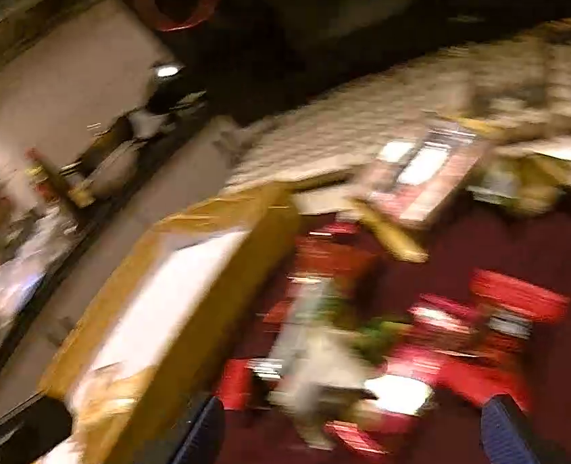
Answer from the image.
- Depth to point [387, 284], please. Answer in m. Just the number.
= 0.231
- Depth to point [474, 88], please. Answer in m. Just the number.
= 0.288
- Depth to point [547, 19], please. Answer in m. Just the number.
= 0.271
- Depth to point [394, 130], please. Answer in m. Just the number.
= 0.322
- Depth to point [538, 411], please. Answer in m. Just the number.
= 0.121
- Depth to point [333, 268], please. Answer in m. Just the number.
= 0.226
